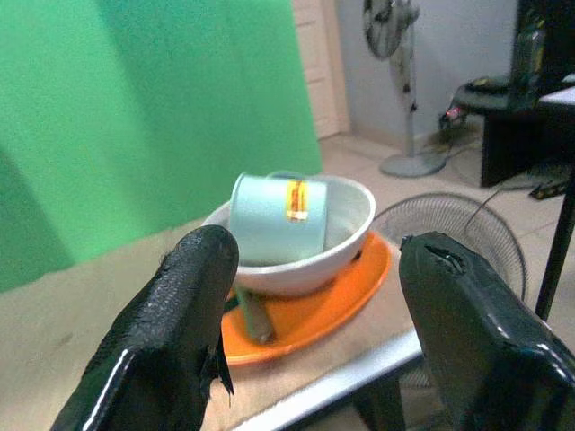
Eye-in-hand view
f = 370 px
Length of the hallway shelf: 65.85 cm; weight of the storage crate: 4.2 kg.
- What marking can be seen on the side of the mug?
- A yellow and orange patch
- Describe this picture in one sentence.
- Two black gripper fingers reach toward a pale mug lying in a white bowl on an orange plate, with a green panel and a room with fans behind.
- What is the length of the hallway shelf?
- 65.85 cm
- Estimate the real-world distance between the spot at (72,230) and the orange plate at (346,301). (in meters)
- 0.375 meters
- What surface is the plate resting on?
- It is on a light brown tabletop with a pale edge.
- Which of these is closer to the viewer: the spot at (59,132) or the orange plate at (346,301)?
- the orange plate at (346,301)
